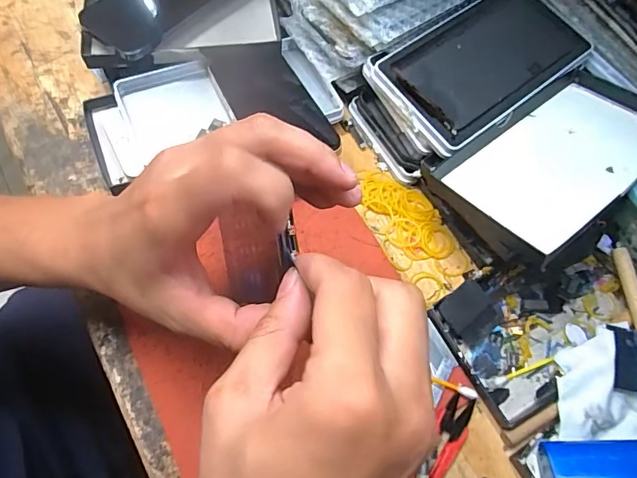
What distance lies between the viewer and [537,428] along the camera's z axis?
12.76 inches

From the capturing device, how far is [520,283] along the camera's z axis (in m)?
0.37

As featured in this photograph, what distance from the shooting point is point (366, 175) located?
0.42 metres

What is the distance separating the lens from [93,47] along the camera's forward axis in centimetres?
39.9

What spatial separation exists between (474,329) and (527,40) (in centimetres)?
25.5

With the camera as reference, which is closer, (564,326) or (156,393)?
(156,393)

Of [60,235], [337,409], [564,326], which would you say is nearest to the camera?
[337,409]

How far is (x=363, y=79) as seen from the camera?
422mm

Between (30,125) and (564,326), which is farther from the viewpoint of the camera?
(30,125)

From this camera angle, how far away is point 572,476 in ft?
0.94

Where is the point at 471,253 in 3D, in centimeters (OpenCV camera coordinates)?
(12.8, 1.2, 39.1)

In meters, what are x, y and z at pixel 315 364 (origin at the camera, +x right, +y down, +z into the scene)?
(-0.001, 0.042, 0.154)

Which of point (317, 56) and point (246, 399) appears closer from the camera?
point (246, 399)

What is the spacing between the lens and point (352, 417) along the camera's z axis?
143 millimetres

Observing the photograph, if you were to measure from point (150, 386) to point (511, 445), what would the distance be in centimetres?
25.4

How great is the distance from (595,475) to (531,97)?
0.905 feet

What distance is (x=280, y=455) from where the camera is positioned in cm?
14.8

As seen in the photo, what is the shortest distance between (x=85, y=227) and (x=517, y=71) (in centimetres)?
35.7

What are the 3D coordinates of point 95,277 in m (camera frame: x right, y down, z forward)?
(-0.119, 0.020, 0.243)

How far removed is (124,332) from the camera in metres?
0.33

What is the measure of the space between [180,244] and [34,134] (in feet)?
0.93

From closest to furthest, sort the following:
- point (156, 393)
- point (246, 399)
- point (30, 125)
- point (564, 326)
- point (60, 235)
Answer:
point (246, 399), point (60, 235), point (156, 393), point (564, 326), point (30, 125)

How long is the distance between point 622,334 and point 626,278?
47 millimetres
